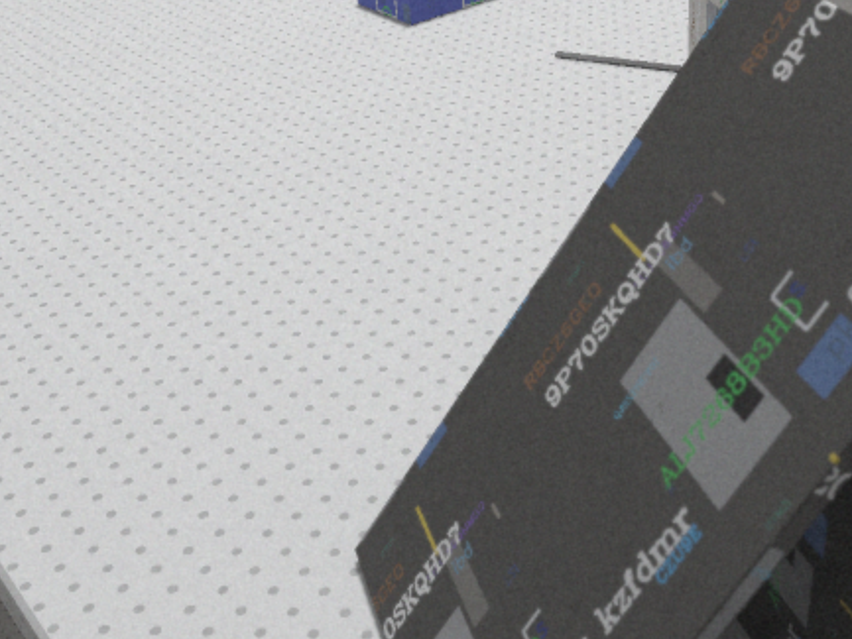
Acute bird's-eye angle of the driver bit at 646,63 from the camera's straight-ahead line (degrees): 56 degrees
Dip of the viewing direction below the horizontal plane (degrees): 34 degrees
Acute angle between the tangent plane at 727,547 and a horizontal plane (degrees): 51 degrees
